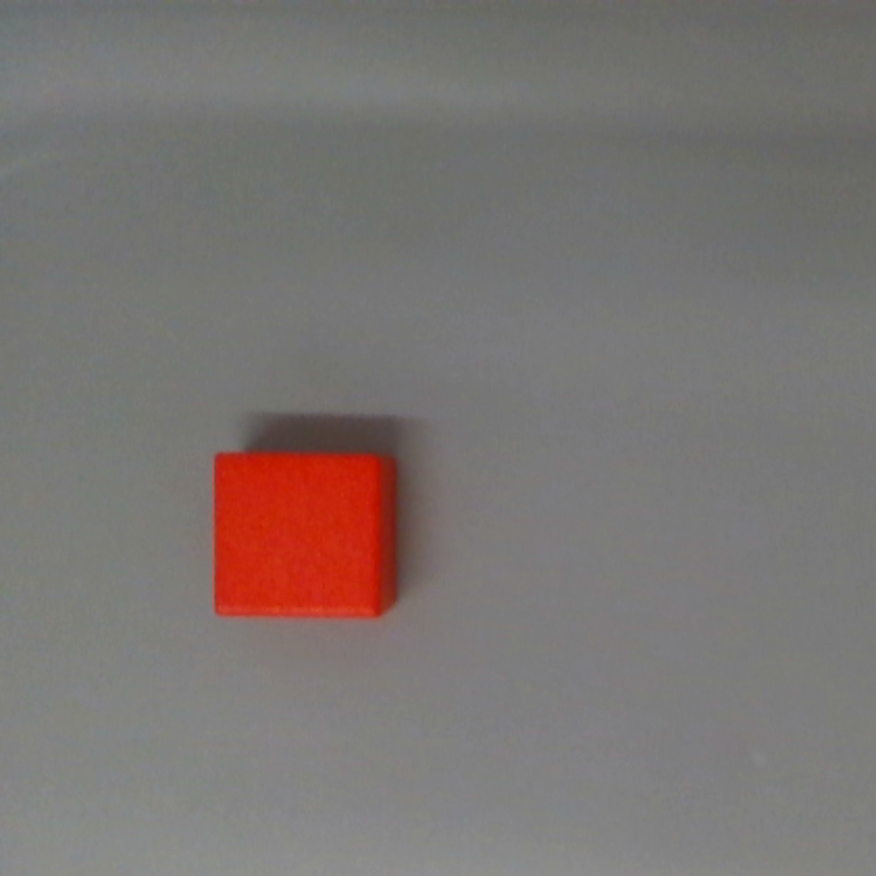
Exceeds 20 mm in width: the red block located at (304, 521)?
Yes.
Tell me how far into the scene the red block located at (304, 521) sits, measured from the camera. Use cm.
Approximately 34.1 cm.
